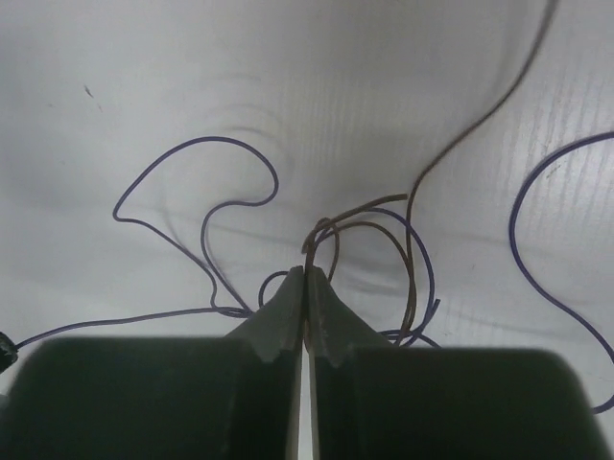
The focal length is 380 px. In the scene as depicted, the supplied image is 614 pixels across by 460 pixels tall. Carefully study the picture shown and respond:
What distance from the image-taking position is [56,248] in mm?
253

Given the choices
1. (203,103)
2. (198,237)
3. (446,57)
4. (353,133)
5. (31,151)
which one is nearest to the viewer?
(446,57)

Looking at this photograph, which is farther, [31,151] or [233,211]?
[31,151]

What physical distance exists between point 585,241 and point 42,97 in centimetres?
28.7

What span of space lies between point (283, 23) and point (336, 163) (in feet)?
0.21

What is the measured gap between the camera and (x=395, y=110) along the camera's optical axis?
0.502 feet

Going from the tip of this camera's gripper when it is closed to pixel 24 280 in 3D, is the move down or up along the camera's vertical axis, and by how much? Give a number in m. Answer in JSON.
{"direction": "down", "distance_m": 0.021}

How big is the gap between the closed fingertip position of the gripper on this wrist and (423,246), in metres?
0.06

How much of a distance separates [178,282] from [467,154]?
0.17m

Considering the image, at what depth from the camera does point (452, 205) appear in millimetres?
155

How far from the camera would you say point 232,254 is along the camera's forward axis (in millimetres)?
202

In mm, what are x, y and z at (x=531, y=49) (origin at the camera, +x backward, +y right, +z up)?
(-131, 80, 64)

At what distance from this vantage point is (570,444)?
2.7cm

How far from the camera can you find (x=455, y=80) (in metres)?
0.14

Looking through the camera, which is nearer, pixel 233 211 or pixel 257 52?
pixel 257 52

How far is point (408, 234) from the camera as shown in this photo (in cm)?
16.5

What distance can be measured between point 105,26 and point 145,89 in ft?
0.12

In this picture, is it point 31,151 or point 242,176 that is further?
point 31,151

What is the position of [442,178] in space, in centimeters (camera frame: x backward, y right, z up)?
(-15.4, 5.6, 2.1)

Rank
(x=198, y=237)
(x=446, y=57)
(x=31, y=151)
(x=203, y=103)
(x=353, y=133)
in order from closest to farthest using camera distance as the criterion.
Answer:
(x=446, y=57)
(x=353, y=133)
(x=203, y=103)
(x=198, y=237)
(x=31, y=151)

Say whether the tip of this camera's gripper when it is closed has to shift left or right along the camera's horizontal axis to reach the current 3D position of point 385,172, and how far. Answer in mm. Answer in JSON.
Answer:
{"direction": "right", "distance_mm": 35}

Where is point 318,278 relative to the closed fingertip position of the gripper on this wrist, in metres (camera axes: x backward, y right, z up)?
(0.024, 0.005, 0.001)

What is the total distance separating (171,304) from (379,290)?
13.0 cm

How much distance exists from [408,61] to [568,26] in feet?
0.17

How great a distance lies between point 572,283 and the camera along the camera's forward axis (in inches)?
5.81

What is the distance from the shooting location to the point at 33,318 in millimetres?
285

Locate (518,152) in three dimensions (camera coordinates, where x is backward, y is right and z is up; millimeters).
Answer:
(-142, 81, 29)
